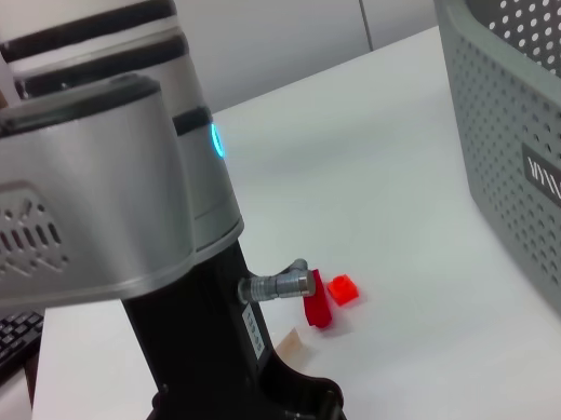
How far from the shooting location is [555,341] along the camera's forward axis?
0.348m

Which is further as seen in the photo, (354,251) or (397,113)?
(397,113)

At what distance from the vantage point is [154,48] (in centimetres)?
20.0

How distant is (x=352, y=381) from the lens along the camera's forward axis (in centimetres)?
37.2

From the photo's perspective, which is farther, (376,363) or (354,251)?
(354,251)

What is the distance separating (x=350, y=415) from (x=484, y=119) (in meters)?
0.175

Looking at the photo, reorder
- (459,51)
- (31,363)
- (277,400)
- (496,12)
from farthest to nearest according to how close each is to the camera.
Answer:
(31,363), (496,12), (459,51), (277,400)

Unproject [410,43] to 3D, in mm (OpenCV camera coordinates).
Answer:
(138, -176, 699)

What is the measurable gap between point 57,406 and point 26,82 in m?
0.302

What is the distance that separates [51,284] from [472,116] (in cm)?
26.0

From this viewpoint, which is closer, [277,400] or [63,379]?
[277,400]

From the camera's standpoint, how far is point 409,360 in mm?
371

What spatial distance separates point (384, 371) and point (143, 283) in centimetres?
22.9

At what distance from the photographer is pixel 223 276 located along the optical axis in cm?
21.8

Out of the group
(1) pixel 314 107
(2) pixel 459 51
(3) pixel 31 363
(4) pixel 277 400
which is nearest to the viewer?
(4) pixel 277 400

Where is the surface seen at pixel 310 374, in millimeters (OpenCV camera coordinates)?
(18, 98, 387)

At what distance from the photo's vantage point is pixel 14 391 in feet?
2.598

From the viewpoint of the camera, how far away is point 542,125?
277mm

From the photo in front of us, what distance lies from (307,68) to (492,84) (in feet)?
1.516

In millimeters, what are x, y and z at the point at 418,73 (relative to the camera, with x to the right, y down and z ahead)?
(134, -132, 638)

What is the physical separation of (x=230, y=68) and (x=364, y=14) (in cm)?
16.1

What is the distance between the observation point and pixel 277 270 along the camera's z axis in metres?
0.473

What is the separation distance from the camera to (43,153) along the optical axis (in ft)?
0.529
